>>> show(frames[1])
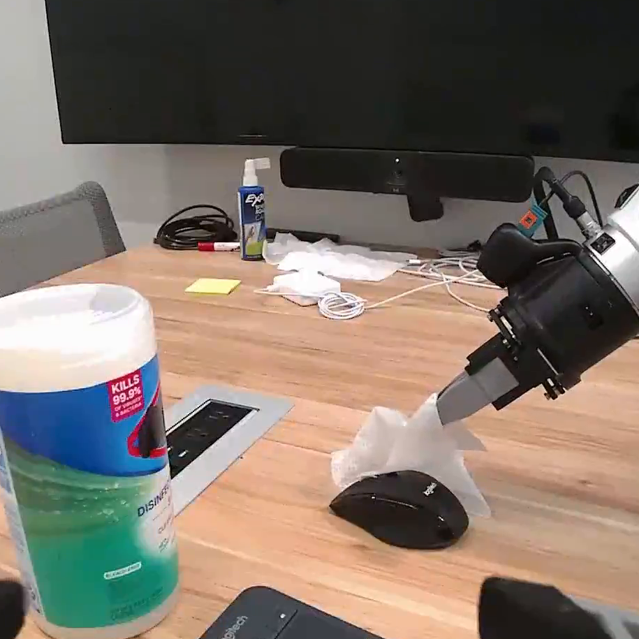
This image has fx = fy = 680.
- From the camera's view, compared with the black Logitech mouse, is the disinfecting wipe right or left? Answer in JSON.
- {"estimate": "left"}
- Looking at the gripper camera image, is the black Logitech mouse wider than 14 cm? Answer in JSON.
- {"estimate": false}
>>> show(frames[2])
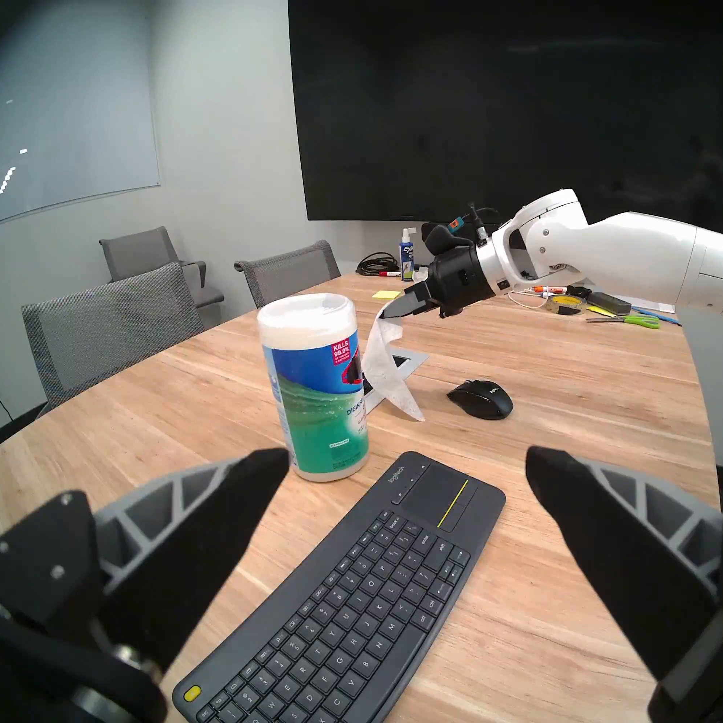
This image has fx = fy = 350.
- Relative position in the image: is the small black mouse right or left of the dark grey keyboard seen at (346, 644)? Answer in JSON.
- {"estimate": "right"}
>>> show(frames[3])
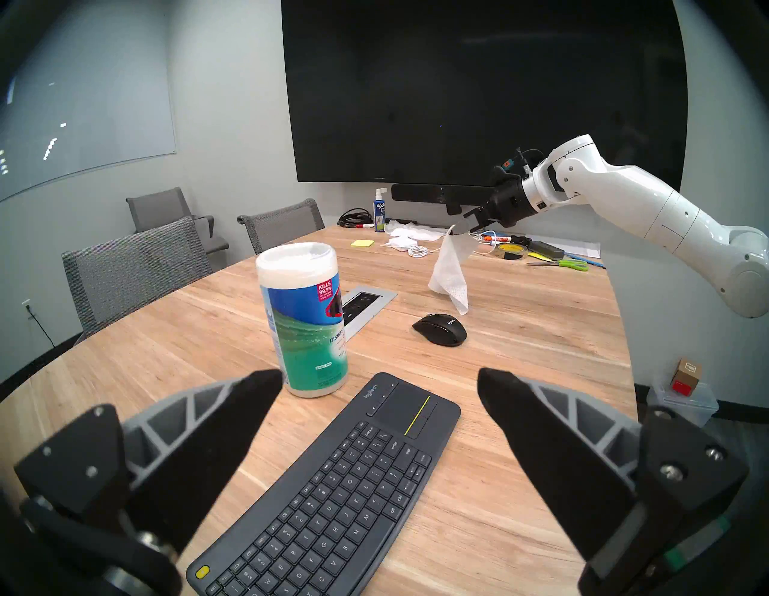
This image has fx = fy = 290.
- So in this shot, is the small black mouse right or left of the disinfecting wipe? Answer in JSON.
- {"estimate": "right"}
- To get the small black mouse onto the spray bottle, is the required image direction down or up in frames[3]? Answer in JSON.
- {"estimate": "up"}
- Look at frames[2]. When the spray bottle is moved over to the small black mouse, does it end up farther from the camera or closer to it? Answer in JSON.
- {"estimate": "closer"}
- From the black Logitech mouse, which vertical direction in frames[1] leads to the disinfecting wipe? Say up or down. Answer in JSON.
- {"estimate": "up"}
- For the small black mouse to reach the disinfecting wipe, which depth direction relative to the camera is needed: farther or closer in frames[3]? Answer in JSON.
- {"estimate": "closer"}
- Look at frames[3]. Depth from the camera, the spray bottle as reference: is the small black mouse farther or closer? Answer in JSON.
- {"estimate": "closer"}
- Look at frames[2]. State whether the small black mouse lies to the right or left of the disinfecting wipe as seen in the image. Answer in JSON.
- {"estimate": "right"}
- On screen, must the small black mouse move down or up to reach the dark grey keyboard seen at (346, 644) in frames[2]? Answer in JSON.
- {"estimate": "down"}
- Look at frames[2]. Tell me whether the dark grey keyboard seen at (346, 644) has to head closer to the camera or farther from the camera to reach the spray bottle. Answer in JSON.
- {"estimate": "farther"}
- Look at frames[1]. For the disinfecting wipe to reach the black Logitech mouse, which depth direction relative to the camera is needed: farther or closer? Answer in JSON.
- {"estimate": "farther"}
